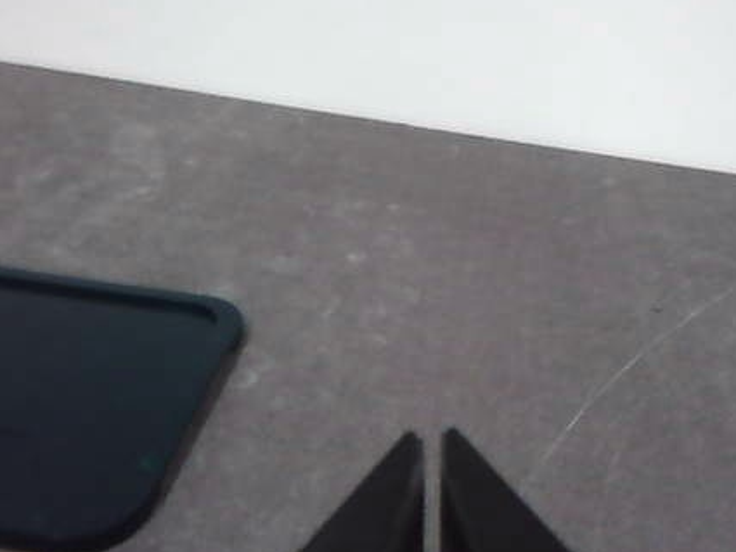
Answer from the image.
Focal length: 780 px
Q: Find the depth of the dark tray at pixel column 16, row 412. (Unit: mm) No need to be exact.
A: It's about 325 millimetres away.
Q: Which one is closer up, the surface at column 99, row 504 or the surface at column 419, row 500?
A: Going with the surface at column 419, row 500.
Q: If I'm looking through this camera, how far away is the surface at column 123, row 424? (Unit: mm) No need to be exact.
A: Roughly 323 millimetres from the viewpoint.
Q: Camera-to-surface at column 556, row 132 range? (Unit: mm) No need to be exact.
A: About 682 millimetres.
Q: At what distance from the camera does the surface at column 516, row 227 appear? (Unit: mm) No need to be exact.
A: Maybe 540 millimetres.
Q: Along the viewing direction, how far away is the surface at column 631, row 196? (Unit: mm) No need to be exact.
A: Approximately 621 millimetres.
Q: Depth of the surface at column 671, row 224 from the viewer? (Unit: mm) No need to be exact.
A: 578 millimetres.
